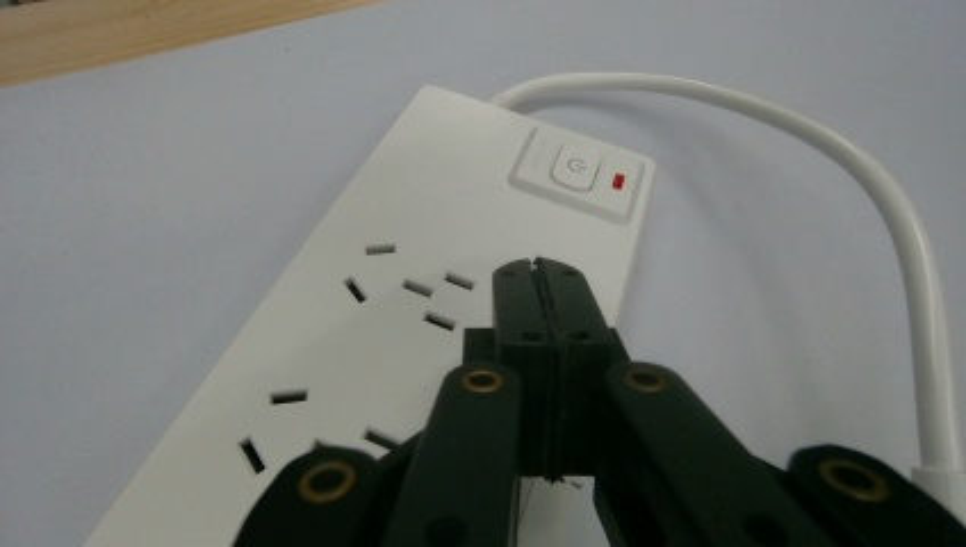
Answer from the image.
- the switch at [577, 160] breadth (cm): 1.3
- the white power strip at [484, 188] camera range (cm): 14.8
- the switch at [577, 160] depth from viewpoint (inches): 6.0
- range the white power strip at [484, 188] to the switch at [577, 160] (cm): 3.1
